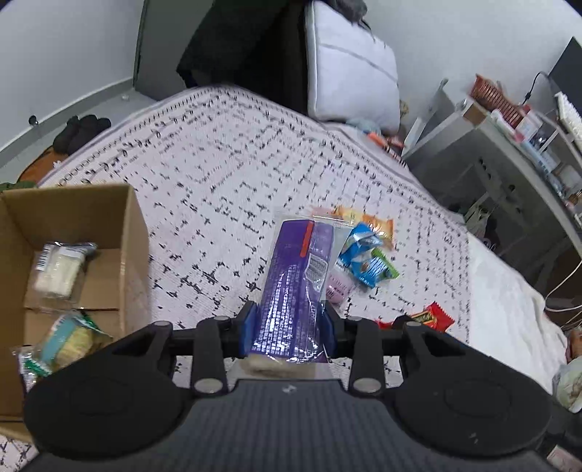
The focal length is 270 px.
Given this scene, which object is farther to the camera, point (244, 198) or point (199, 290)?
point (244, 198)

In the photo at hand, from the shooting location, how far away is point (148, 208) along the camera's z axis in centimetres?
28.5

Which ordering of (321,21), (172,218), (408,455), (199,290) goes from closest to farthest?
(408,455) < (199,290) < (172,218) < (321,21)

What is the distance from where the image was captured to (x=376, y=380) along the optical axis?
6.2cm

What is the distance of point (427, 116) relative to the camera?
748 mm

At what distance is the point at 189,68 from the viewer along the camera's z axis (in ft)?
1.45

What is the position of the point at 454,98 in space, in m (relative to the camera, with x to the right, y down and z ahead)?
(0.378, -0.334, 0.465)

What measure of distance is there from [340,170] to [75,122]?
1.10m

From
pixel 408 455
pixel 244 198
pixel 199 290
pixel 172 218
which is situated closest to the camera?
pixel 408 455

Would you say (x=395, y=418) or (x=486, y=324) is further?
(x=486, y=324)

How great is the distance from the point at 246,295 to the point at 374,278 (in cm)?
15.0

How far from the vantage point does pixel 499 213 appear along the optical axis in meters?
0.82

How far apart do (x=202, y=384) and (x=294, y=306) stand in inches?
3.27

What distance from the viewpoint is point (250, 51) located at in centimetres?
42.1

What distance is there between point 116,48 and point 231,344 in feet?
4.94

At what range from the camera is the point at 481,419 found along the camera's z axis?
39mm

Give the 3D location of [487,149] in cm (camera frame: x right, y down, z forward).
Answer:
(66.8, -32.0, 69.2)

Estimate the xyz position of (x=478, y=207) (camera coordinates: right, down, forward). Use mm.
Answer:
(573, -111, 669)

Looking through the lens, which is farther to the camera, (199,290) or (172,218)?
(172,218)

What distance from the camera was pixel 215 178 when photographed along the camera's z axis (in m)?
0.34

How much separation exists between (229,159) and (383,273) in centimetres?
26.0

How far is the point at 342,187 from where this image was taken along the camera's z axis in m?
0.43

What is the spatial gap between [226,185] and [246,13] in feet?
1.17
